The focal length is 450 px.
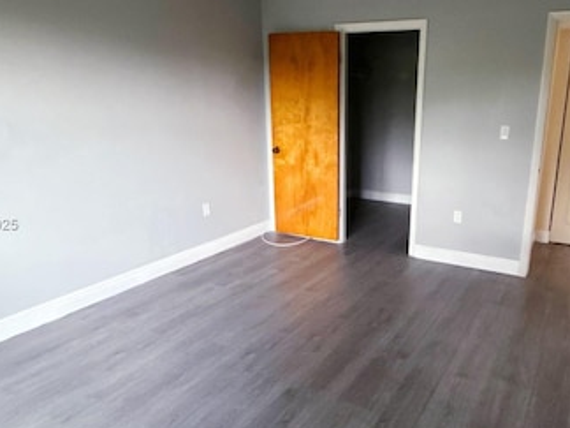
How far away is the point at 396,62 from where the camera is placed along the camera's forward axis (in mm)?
5893

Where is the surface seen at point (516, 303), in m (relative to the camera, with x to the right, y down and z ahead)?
(1.75, 0.68, 3.10)

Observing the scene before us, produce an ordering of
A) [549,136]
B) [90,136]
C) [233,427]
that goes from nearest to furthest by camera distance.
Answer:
[233,427], [90,136], [549,136]

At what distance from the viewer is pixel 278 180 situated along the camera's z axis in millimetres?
4870

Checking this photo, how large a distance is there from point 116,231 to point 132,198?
277 millimetres

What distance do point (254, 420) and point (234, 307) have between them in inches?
48.8

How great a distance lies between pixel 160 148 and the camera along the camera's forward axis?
12.4 ft

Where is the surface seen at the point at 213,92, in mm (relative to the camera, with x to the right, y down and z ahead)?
(-583, -1072, 4162)

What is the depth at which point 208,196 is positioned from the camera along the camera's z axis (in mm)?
4269

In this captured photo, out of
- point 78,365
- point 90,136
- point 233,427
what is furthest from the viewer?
point 90,136

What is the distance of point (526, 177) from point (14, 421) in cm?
364

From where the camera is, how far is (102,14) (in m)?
3.28

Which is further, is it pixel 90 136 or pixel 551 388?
pixel 90 136

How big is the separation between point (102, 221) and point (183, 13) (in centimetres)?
175

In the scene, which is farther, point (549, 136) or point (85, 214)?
point (549, 136)

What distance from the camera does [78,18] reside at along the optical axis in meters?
3.15

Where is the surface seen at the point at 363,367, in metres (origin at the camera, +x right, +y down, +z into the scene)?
(0.46, 0.88, 2.49)

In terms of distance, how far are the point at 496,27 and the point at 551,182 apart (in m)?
1.84

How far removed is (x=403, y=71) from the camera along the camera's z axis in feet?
19.3

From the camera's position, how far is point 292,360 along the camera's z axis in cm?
261

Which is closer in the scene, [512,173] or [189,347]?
[189,347]

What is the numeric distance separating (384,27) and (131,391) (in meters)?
3.40

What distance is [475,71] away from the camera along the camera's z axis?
3498 millimetres
